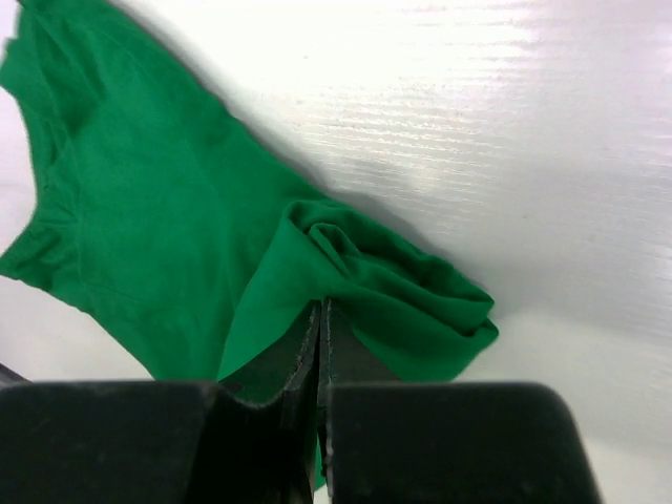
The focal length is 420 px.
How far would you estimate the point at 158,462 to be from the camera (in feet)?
0.099

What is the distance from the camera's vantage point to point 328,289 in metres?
0.149

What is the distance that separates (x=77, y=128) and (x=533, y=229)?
237 mm

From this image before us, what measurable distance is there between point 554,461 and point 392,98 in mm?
137

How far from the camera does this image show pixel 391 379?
0.257 feet

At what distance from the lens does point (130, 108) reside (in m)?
0.201

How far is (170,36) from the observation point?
18.4 centimetres

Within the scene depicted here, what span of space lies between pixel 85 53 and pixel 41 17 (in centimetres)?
2.8

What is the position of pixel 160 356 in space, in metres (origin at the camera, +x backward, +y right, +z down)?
(-0.283, -0.122, 0.069)

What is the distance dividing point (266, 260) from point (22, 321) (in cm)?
37.9

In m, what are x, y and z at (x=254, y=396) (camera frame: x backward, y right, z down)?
(-0.068, -0.014, 0.023)

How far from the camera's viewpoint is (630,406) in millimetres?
149

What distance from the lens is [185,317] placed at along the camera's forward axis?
0.831 ft

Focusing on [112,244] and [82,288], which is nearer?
[112,244]

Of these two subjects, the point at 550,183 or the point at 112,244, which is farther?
the point at 112,244

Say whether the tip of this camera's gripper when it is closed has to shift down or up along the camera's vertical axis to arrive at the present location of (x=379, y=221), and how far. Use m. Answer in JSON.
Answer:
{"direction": "up", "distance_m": 0.033}

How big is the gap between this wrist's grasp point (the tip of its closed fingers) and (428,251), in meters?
0.048

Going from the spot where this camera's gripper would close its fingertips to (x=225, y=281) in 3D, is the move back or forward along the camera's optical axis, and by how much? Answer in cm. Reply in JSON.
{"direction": "forward", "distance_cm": 6.9}

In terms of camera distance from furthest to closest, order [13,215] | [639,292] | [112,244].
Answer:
1. [13,215]
2. [112,244]
3. [639,292]

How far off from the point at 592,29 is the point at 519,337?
105 mm

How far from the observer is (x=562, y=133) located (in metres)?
0.126

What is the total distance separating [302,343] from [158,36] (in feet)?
0.546

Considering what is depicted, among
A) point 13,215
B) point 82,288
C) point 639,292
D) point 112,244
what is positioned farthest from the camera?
point 13,215

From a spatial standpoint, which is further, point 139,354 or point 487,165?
point 139,354

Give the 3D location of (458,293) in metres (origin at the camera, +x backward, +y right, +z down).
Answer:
(-0.152, 0.044, 0.014)

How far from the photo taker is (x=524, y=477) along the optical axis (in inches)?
1.15

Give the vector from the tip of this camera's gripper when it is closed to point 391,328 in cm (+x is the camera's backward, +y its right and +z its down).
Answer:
(-0.2, 2.4, 0.7)
